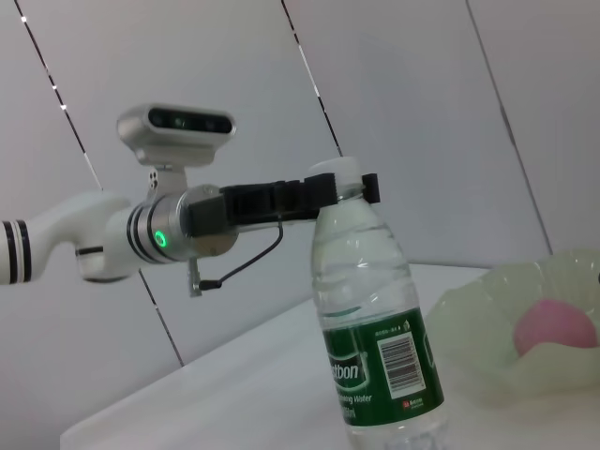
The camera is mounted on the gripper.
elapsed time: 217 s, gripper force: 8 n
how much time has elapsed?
217 s have elapsed.
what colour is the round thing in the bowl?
pink
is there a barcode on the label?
yes, there's a barcode on the label.
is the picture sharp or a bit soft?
it's a bit soft and slightly blurry overall.
how far away is the point at x=54, y=197 from the camera in this shot
Report lengths in inches. Answer in JSON.
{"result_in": 33.7}
